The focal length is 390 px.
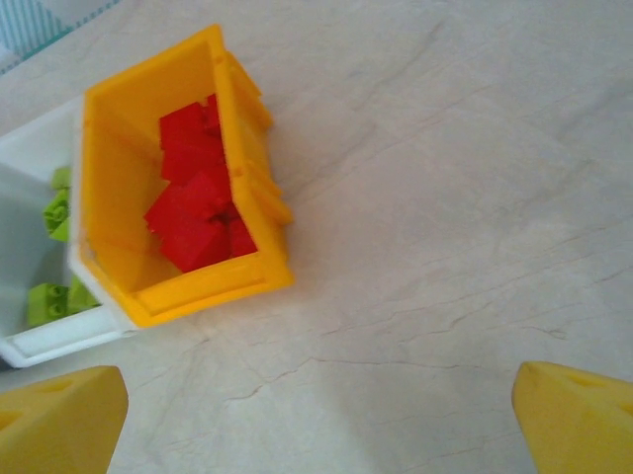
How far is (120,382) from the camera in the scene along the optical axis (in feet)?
0.303

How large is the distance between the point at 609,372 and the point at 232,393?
22.2 centimetres

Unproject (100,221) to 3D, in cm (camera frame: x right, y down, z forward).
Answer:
(-14.0, -1.1, 25.6)

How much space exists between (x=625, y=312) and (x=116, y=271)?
299mm

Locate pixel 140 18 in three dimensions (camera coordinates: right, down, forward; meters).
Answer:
(-0.193, -0.249, 0.435)

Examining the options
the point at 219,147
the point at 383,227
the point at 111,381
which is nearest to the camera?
the point at 111,381

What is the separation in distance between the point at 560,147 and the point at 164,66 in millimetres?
271

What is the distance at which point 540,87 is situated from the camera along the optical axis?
0.829 ft

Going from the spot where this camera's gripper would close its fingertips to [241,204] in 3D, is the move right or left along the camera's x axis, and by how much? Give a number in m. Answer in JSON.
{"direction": "left", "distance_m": 0.040}

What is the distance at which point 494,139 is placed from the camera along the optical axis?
25.3 cm

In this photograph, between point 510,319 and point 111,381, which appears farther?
point 510,319

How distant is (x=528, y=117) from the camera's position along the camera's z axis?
0.250 m

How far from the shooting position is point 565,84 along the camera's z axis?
247 millimetres

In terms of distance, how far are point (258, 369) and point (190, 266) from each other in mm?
85

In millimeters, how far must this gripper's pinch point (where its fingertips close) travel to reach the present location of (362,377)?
158

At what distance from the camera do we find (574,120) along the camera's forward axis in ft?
0.784

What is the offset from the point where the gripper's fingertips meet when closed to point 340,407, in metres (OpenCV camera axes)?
(0.016, 0.069, 0.146)

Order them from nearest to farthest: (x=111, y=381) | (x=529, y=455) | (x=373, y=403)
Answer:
1. (x=111, y=381)
2. (x=529, y=455)
3. (x=373, y=403)

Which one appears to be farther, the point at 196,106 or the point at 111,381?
the point at 196,106

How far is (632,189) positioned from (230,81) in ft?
0.806

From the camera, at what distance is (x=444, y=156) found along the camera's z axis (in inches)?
10.31

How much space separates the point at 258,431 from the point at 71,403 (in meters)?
0.202

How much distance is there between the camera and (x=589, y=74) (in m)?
0.244

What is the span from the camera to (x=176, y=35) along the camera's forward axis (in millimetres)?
402

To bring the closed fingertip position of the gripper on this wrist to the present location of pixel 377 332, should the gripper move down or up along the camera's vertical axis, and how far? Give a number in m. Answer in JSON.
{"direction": "down", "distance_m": 0.024}

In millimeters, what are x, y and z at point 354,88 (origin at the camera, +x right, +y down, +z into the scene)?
(33, -118, 304)
